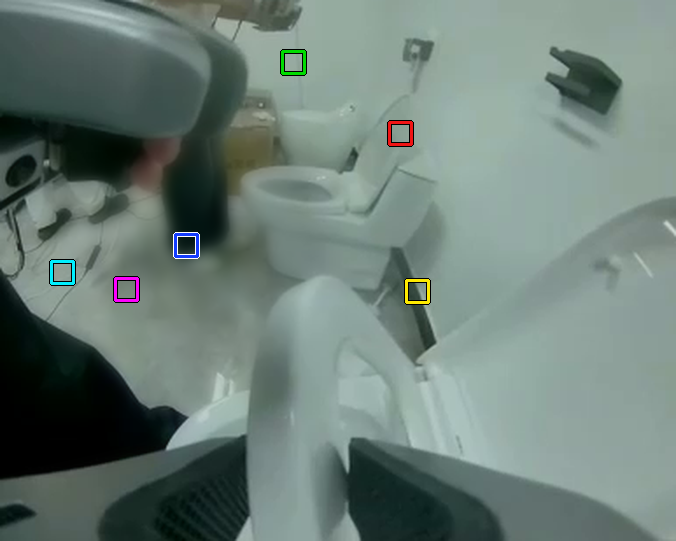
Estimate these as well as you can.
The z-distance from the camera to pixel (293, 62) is 76.8 inches.
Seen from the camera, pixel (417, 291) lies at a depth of 47.7 inches.
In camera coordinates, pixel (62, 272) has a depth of 36.0 inches.
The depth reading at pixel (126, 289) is 37.0 inches.
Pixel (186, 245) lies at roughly 40.9 inches from the camera.
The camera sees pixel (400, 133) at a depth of 33.2 inches.
